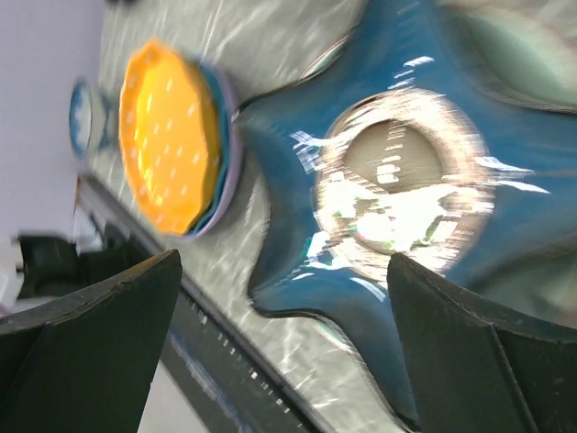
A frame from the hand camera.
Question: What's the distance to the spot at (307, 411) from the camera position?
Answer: Depth: 0.311 meters.

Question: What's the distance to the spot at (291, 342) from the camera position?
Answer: Depth: 0.322 meters.

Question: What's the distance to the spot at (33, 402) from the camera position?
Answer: Depth: 0.069 meters.

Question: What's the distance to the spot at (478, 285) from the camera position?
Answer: Depth: 0.164 meters.

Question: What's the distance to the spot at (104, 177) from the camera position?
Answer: Depth: 0.658 meters.

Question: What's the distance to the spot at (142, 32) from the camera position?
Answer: Depth: 0.522 meters.

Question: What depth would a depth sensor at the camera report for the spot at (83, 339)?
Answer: It's roughly 0.084 meters from the lens.

